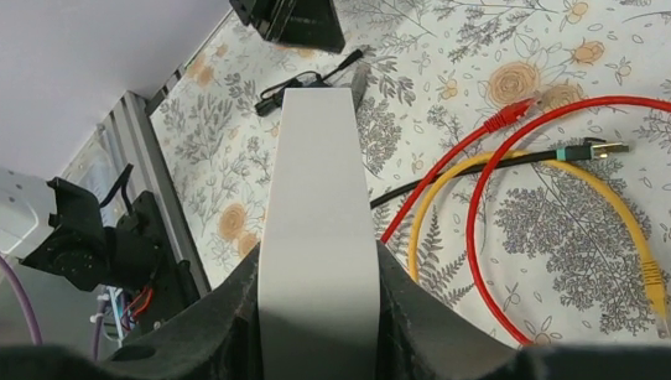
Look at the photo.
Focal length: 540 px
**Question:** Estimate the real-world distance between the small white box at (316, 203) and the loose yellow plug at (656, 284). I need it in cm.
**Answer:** The estimated distance from the loose yellow plug at (656, 284) to the small white box at (316, 203) is 26.4cm.

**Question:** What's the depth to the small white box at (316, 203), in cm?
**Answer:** The range from the camera to the small white box at (316, 203) is 11.7cm.

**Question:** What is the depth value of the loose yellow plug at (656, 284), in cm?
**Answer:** The camera is separated from the loose yellow plug at (656, 284) by 30.1cm.

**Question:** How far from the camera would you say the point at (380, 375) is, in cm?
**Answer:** Looking through the camera, the point at (380, 375) is about 9.8cm away.

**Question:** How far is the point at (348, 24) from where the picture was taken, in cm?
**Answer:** The point at (348, 24) lies at roughly 54.1cm from the camera.

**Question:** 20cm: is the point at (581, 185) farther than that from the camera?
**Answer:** yes

